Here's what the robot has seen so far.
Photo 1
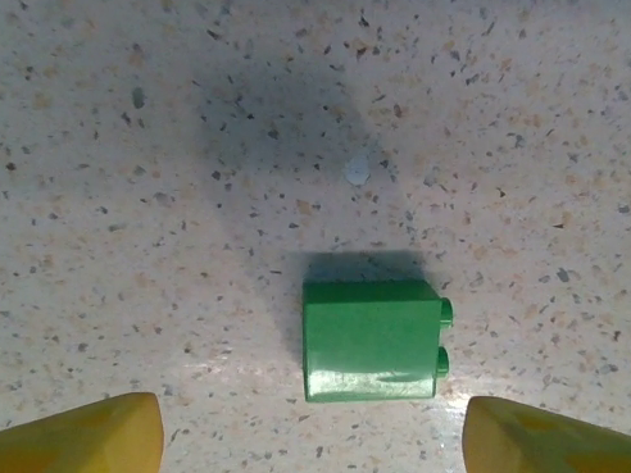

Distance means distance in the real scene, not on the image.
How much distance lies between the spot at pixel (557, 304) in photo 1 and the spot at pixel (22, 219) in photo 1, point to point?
Around 16.4 centimetres, point to point.
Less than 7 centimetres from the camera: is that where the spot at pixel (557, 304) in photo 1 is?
no
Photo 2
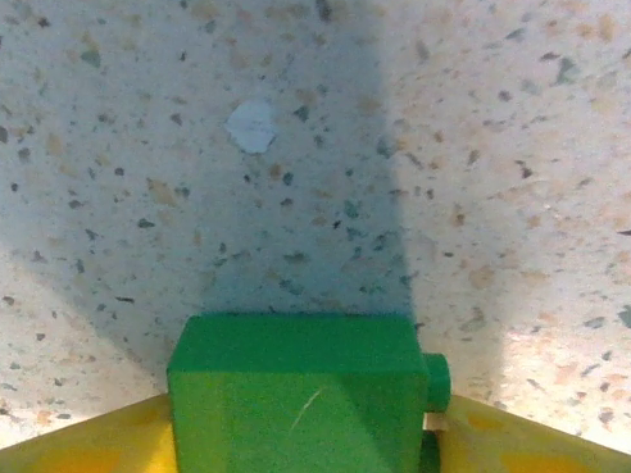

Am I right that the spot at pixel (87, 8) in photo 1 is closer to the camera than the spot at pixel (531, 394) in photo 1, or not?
yes
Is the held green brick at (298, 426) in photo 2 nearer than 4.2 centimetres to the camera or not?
no
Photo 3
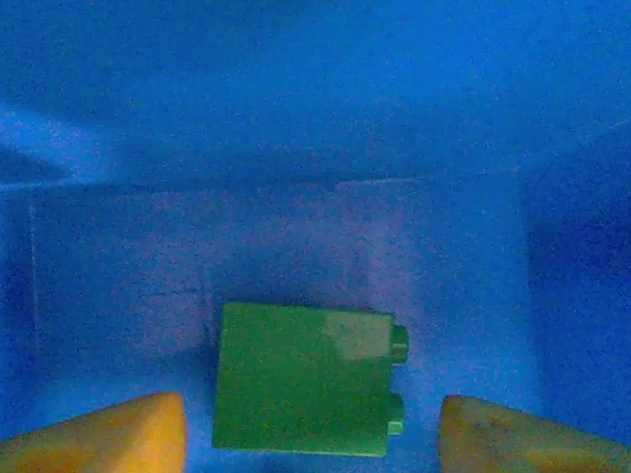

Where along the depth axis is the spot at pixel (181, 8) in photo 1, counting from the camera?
The spot at pixel (181, 8) in photo 1 sits about 13.0 centimetres away.
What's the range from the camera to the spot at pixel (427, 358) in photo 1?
About 14.2 centimetres.
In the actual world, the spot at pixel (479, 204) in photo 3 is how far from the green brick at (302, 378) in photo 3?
Best guess: 6.5 centimetres.
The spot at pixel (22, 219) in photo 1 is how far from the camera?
Roughly 14.1 centimetres.
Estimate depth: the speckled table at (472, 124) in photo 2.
I'd say 7.6 centimetres.
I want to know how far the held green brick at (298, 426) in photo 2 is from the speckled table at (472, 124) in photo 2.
~5.3 centimetres
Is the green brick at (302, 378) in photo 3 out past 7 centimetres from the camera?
yes
